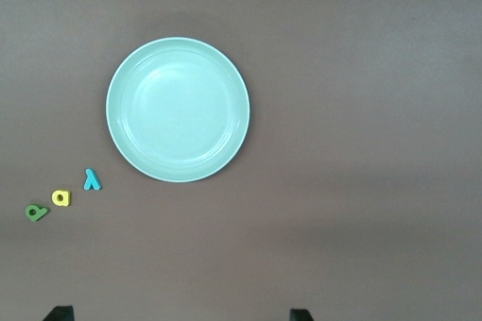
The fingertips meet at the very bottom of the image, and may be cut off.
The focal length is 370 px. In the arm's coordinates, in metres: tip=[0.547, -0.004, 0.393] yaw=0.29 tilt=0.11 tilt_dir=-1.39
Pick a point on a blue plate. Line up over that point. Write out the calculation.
Blue plate: pixel (179, 97)
Spot straight below the gripper: (202, 166)
Gap right in the picture ~ -0.032 m
Gap up in the picture ~ 0.098 m
Picture right, in the arm's axes = (cos(yaw), sin(yaw)) = (cos(0.29), sin(0.29)) = (0.958, 0.286)
Picture up, in the arm's axes = (-sin(yaw), cos(yaw)) = (-0.286, 0.958)
Move = gap right * picture right + gap up * picture up = -0.032 * (0.958, 0.286) + 0.098 * (-0.286, 0.958) = (-0.059, 0.085) m
New position = tip + move = (0.547, -0.004) + (-0.059, 0.085) = (0.488, 0.081) m
Distance to move = sqrt((-0.059)**2 + 0.085**2) = 0.103 m
Already lined up (within 0.02 m)? 0.103 >= 0.02, so no
